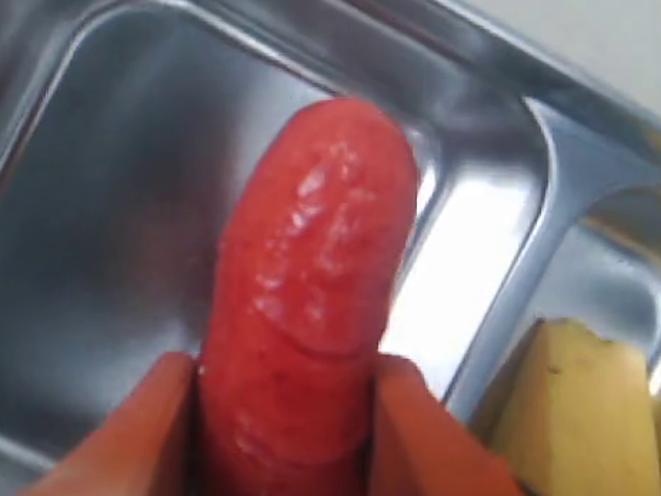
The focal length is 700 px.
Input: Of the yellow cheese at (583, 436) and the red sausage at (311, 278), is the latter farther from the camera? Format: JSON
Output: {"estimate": false}
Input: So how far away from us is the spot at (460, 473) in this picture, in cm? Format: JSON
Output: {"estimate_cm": 8.2}
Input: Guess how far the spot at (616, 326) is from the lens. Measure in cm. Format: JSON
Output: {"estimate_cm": 21.3}
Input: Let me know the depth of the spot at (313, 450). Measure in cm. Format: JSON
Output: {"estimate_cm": 8.6}
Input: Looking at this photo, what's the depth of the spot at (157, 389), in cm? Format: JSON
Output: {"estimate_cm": 10.5}
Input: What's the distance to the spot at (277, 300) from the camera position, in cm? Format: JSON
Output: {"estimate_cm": 9.7}
